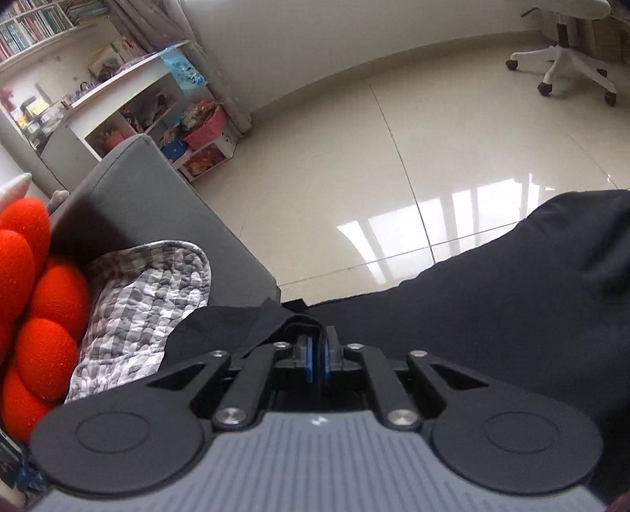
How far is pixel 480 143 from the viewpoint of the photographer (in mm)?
822

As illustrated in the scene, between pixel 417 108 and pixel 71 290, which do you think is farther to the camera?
pixel 417 108

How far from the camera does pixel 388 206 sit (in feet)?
2.798

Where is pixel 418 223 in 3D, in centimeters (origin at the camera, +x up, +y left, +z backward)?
(10.5, -28.1, -76.7)

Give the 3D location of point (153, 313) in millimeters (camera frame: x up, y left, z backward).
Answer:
(-74, 232, -367)

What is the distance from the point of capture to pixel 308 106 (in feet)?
5.262

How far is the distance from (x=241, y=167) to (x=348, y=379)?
5.158ft

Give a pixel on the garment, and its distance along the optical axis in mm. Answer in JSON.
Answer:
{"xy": [491, 315], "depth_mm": 133}

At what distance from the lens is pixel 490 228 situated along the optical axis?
646 mm

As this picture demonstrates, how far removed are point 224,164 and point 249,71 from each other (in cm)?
63.6

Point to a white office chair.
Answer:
(567, 62)

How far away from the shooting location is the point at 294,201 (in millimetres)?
1087

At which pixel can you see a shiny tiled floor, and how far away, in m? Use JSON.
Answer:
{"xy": [393, 157], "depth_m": 0.975}

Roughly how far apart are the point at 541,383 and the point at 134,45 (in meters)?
2.085

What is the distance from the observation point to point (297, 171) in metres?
1.206

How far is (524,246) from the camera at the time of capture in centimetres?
15.0

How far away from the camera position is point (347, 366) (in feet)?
0.327

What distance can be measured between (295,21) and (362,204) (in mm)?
1306

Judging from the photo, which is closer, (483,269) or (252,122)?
(483,269)

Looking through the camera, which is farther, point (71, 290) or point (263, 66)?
point (263, 66)
